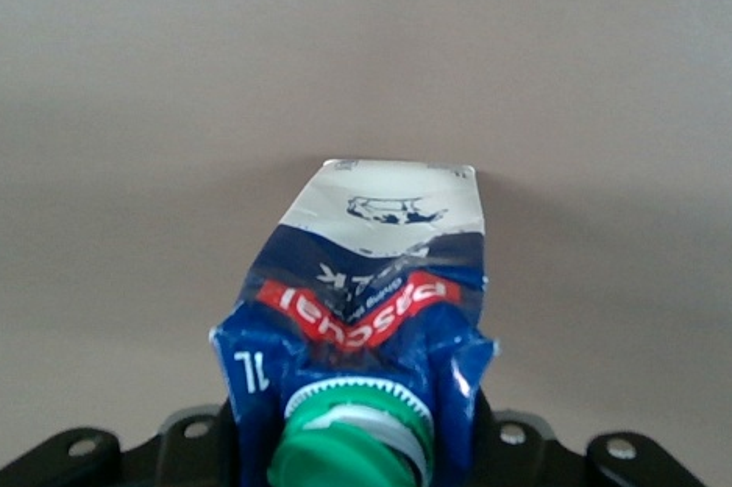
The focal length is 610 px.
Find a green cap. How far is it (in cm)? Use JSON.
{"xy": [339, 481], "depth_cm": 10.7}
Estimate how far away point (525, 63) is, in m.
0.318
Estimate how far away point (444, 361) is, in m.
0.119
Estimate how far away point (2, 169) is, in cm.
33.9
